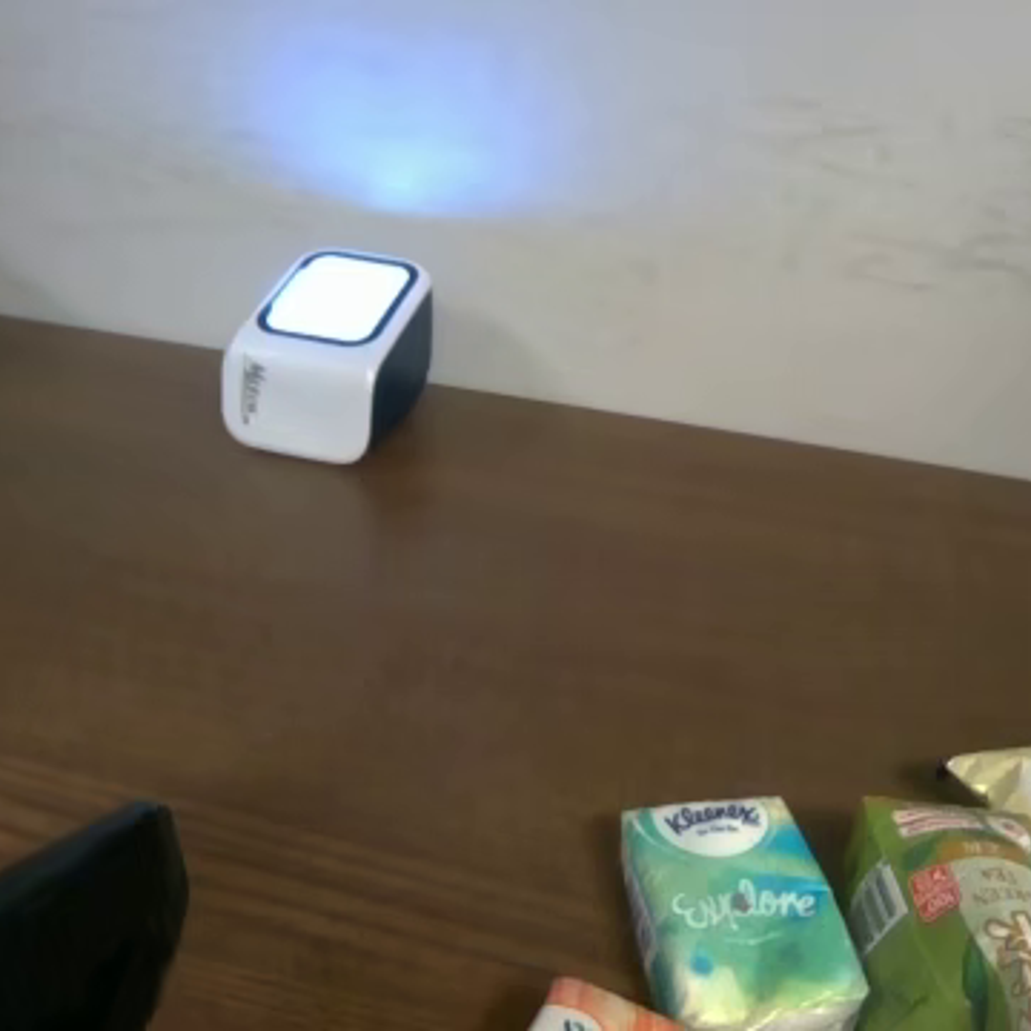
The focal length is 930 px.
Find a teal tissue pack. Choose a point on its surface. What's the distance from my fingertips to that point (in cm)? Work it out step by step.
Where the fingertips would meet: pixel (628, 853), depth: about 9.5 cm
Teal tissue pack: pixel (737, 917), depth: about 26.1 cm
Ahead = object depth - fingertip depth = 26.1 - 9.5 = 16.6 cm
Right of the fingertips: about 3.0 cm
Down from the fingertips: about 7.9 cm
Total distance = sqrt(ahead^2 + right^2 + down^2) = sqrt(16.6^2 + 3.0^2 + 7.9^2) = 18.6 cm
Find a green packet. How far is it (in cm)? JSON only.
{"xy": [955, 926], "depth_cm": 24.0}
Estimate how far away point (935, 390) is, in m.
0.60
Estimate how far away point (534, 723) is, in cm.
36.5
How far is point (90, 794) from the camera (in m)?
0.31
